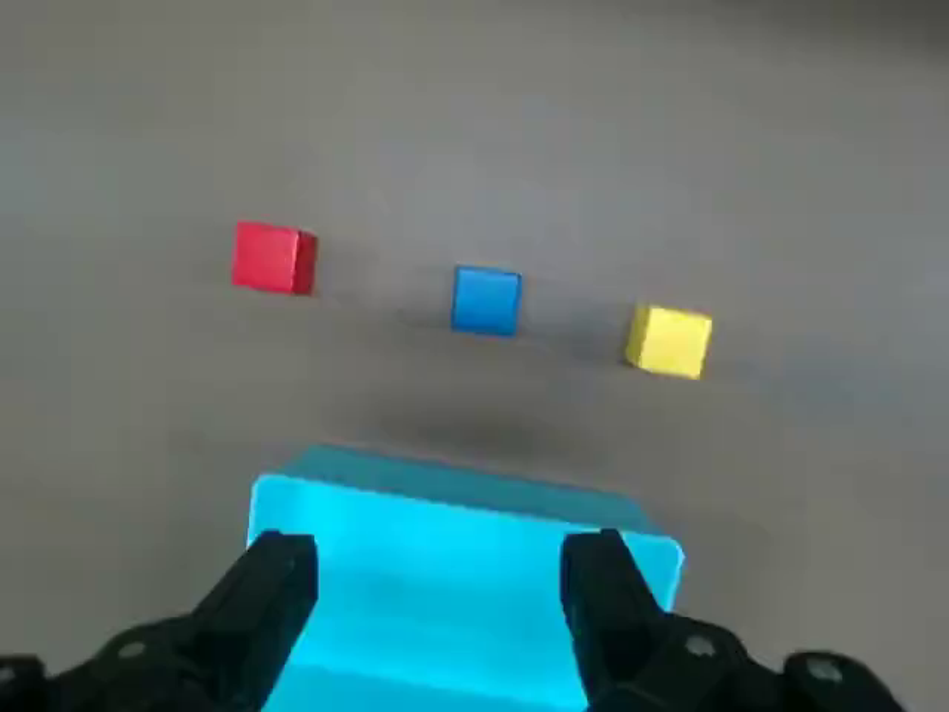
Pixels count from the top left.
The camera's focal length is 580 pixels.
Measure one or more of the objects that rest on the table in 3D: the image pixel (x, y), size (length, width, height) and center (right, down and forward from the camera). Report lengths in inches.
1. red cube: [266, 257], [2.2, 2.0, 2.0], [-6.2, -3.1, 18.2] in
2. yellow cube: [662, 340], [2.2, 2.0, 1.8], [6.0, -0.5, 18.4] in

